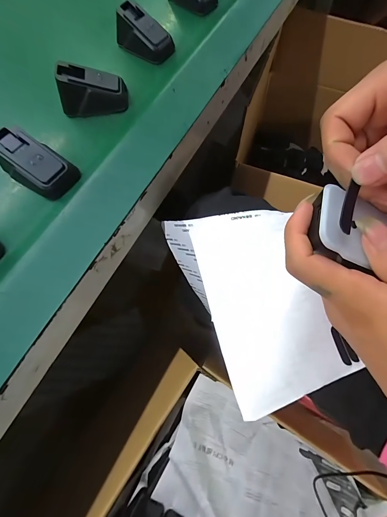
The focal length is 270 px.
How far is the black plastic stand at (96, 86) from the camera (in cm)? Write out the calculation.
Edge pixels: (57, 89), (127, 89)
Actual size ≈ 7.6 cm
Apparent size = 127 - 57 = 70 px
Depth = focal length · actual size / apparent size = 270 · 7.6 / 70 = 29.3 cm
